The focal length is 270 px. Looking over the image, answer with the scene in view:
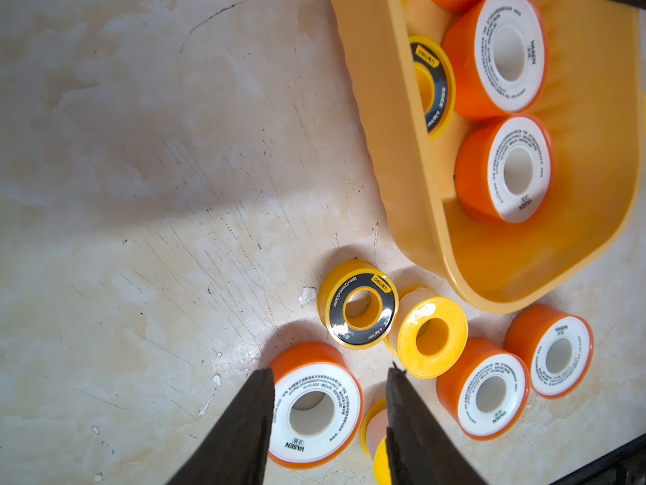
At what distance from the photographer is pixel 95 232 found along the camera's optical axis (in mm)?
151

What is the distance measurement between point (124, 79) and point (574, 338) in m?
0.37

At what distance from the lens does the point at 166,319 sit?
0.550 feet

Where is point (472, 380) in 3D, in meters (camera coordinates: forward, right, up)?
(0.207, 0.112, -0.097)

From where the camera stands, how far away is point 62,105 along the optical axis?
0.14 meters

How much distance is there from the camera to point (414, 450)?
0.221ft

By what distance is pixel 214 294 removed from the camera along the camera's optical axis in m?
0.17

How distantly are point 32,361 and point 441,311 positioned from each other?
0.25 metres

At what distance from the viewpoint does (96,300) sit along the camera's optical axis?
0.513 feet

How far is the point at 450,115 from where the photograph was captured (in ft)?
0.57

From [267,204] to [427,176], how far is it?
97 mm

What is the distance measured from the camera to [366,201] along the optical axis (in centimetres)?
18.8

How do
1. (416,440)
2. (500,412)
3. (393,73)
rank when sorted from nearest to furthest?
(416,440)
(393,73)
(500,412)

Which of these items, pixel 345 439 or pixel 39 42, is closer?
pixel 39 42

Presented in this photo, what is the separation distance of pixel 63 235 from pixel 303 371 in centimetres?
15.3

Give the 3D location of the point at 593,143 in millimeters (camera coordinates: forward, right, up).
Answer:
(176, 177, 61)

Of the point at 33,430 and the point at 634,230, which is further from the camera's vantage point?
the point at 634,230

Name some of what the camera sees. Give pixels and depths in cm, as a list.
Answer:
- white roll (313, 416): 18.3 cm
